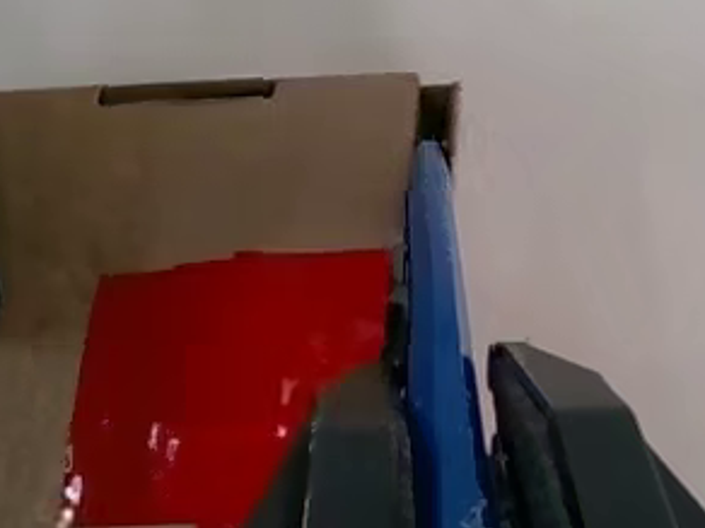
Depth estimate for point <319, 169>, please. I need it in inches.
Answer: ~5.6 inches
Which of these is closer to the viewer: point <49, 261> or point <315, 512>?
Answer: point <315, 512>
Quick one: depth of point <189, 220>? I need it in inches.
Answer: ~5.7 inches
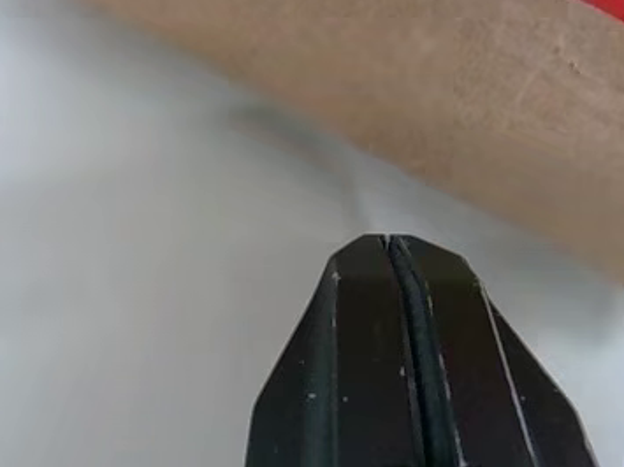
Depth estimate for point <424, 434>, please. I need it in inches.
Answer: ~2.4 inches
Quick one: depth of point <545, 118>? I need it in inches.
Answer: ~3.4 inches
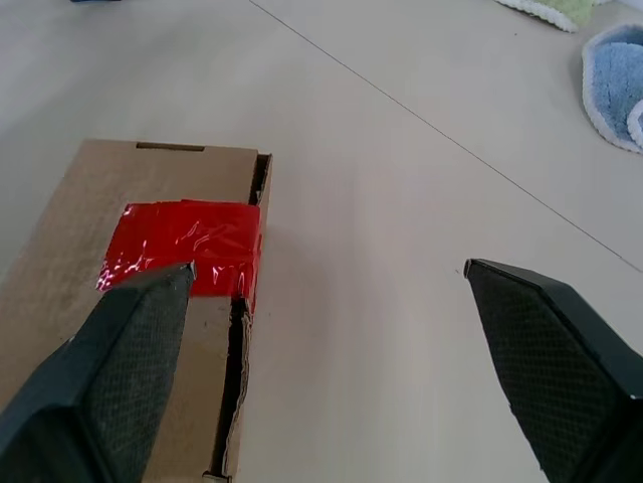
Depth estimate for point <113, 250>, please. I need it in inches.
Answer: ~6.2 inches
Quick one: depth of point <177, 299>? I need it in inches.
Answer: ~3.6 inches
